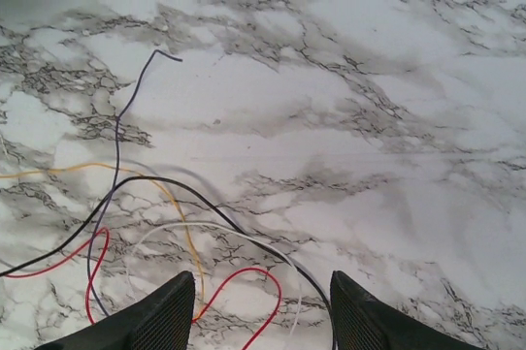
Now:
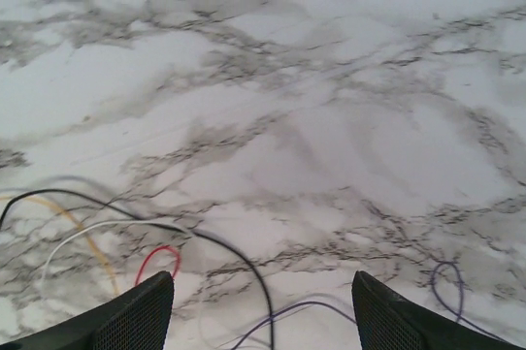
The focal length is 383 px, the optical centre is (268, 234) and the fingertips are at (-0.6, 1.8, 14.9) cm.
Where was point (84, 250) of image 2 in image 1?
[180, 242]
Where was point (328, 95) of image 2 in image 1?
[441, 174]
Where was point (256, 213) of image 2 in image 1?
[346, 260]
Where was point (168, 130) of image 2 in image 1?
[288, 158]
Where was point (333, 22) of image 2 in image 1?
[465, 109]
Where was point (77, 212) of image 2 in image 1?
[183, 205]
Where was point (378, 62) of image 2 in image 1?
[494, 160]
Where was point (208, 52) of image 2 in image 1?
[345, 99]
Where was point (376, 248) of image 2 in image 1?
[441, 325]
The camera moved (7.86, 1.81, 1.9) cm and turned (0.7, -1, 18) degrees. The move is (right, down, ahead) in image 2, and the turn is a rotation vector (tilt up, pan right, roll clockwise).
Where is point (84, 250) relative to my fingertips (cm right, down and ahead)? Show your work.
Match in image 1: (180, 242)
Lens distortion: small
Corrected for the turn = (180, 242) rotated by (-0.7, 1, -18) degrees = (194, 272)
Parallax in x = 194 - 84 = 110 px
Pixels from centre = 194 - 268 = -74 px
Depth = (focal length × move right - pixels from centre × move ahead) / parallax = (383 × 7.86 - (-74) × 1.9) / 110 = (3010.38 - (-140.6)) / 110 = 3150.98 / 110 = 28.6 cm
Right of the camera ≈ -13.9 cm
Down from the camera ≈ 1.2 cm
From the fingertips = (right, down, depth) - fingertips = (-13.9, 1.2, 28.6) - (-0.6, 1.8, 14.9) = (-13.3, -0.6, 13.7) cm
Between the fingers? no
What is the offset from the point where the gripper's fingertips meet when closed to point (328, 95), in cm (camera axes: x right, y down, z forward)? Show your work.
Match in image 1: (441, 174)
Lens distortion: small
Corrected for the turn = (441, 174) rotated by (-0.7, 1, -18) degrees = (422, 127)
Parallax in x = 422 - 328 = 94 px
Pixels from centre = 422 - 268 = 154 px
Depth = (focal length × move right - pixels from centre × move ahead) / parallax = (383 × 7.86 - 154 × 1.9) / 94 = (3010.38 - 292.6) / 94 = 2717.78 / 94 = 28.9 cm
Right of the camera = (x - centre x) × depth / focal length = (328 - 268) × 28.9 / 383 = 4.5 cm
Down from the camera = (y - centre y) × depth / focal length = (95 - 234) × 28.9 / 383 = -10.5 cm
From the fingertips = (right, down, depth) - fingertips = (4.5, -10.5, 28.9) - (-0.6, 1.8, 14.9) = (5.1, -12.3, 14.0) cm
Between the fingers? no
